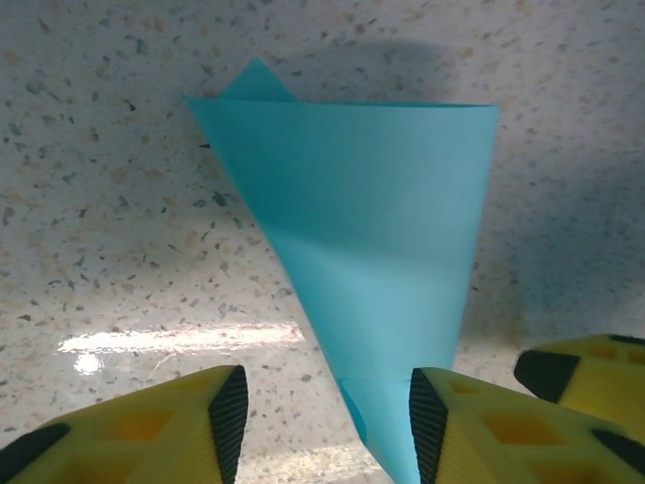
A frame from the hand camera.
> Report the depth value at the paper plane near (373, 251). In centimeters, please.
Its depth is about 13.8 cm.
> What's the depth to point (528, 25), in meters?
About 0.138 m.
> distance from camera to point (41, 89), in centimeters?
The camera is 9.7 cm from point (41, 89).
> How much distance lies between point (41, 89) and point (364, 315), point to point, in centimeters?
~11.8 cm
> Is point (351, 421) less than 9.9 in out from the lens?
yep
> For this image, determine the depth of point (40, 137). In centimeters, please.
The depth is 10.0 cm.
